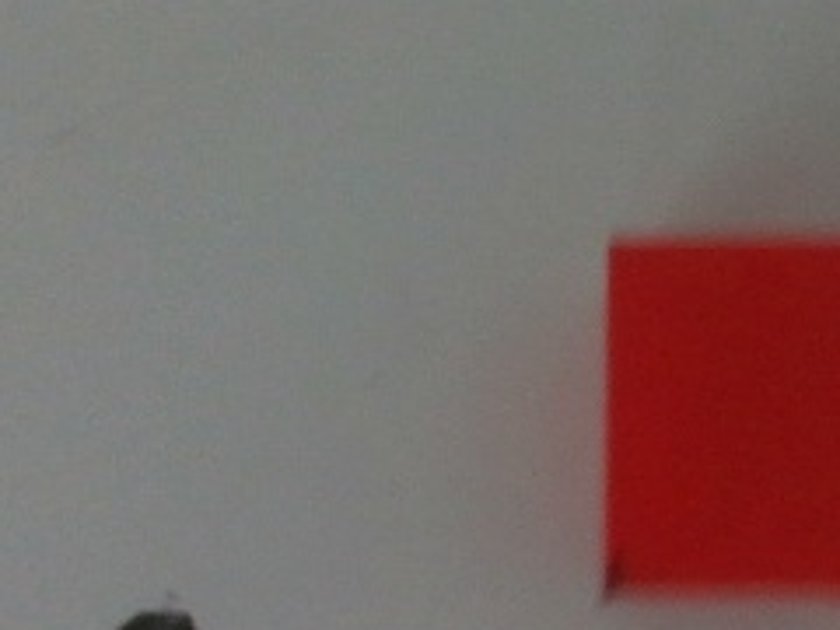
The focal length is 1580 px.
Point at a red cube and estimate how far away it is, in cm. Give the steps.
Position in the image: (782, 421)
Endpoints: (778, 236), (778, 600)
Size in the image = 600 - 236 = 364 px
Actual size ≈ 5.2 cm
Distance from the camera = focal length * actual size / size in the image = 1580 * 5.2 / 364 = 22.6 cm
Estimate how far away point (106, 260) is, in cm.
27.9
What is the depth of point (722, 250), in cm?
23.1
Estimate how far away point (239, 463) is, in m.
0.275
